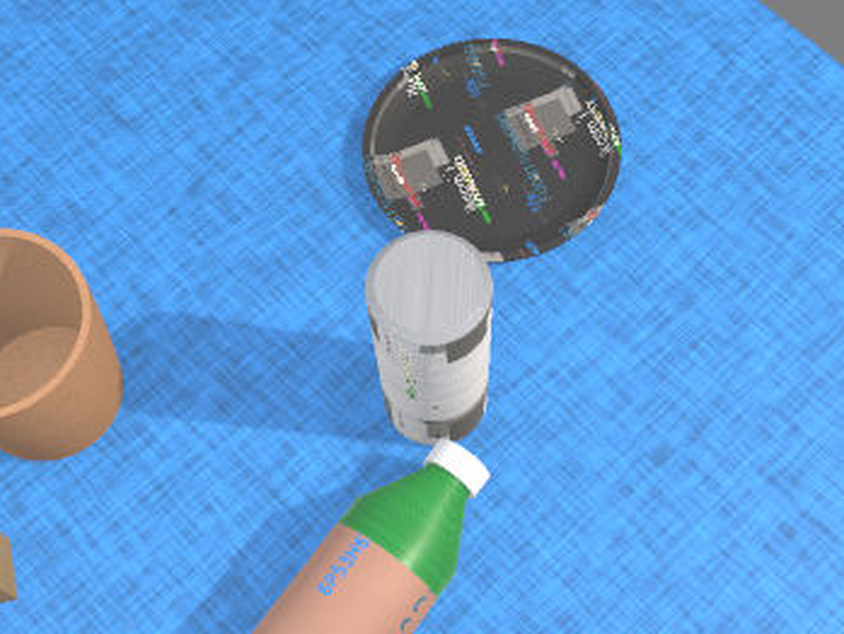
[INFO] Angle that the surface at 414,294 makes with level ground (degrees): 0
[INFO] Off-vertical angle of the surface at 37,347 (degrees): 90
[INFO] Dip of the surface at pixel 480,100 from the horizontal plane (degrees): 0
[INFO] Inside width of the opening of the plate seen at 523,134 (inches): 5
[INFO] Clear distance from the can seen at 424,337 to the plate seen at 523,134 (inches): 2
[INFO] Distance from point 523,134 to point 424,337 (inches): 9
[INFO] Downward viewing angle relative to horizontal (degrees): 65
